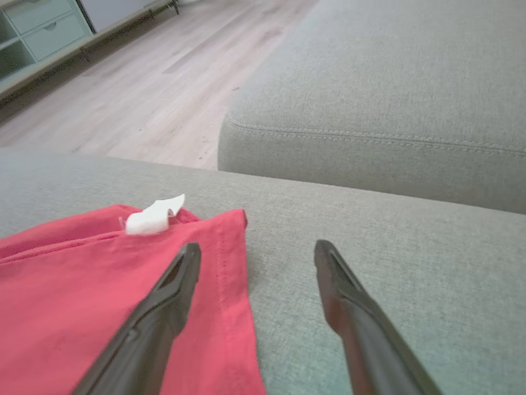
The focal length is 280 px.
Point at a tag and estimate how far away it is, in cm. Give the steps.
Pixel: (153, 216)
Edges: (124, 227), (180, 209)
Size in pixels = √((180 - 124)² + (227 - 209)²) = 59 px
Actual size ≈ 3.6 cm
Distance = focal length × actual size / size in pixels = 280 × 3.6 / 59 = 17.1 cm
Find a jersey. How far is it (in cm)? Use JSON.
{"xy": [31, 319], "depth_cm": 14.4}
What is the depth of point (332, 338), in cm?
14.3
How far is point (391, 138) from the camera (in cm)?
30.6
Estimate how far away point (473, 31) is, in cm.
36.6
